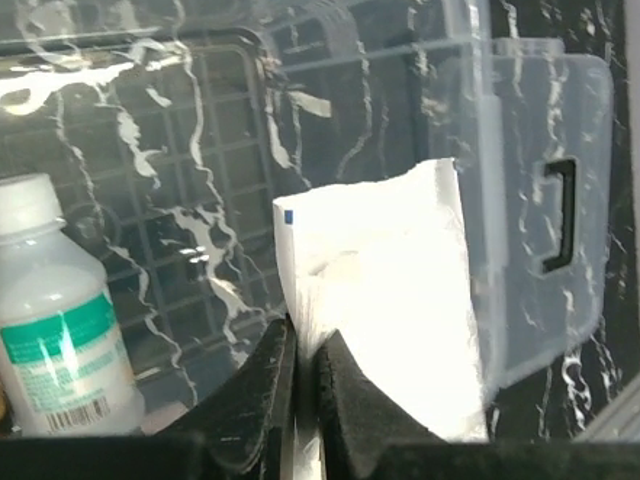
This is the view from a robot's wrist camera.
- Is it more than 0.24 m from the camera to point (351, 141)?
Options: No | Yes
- Yes
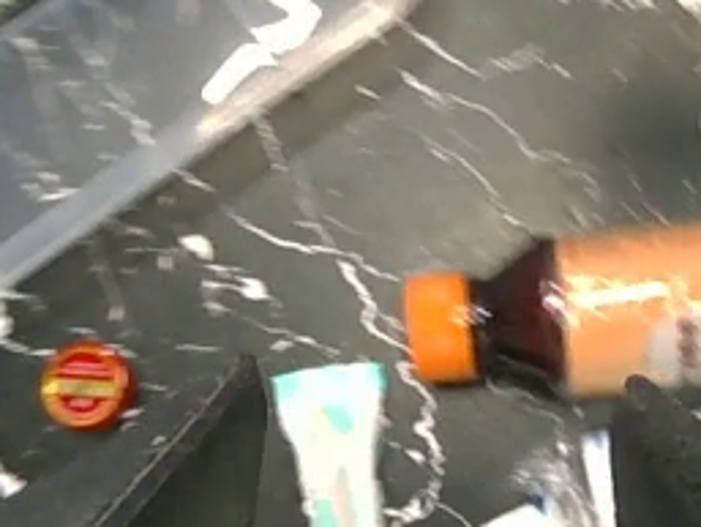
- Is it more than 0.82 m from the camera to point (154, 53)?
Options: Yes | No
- No
